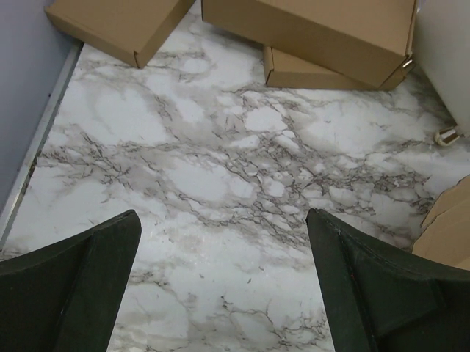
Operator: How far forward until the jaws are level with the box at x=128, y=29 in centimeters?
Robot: 31.1 cm
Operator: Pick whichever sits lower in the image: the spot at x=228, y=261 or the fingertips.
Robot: the spot at x=228, y=261
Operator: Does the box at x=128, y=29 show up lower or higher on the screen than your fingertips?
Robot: higher
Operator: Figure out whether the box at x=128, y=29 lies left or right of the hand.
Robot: left
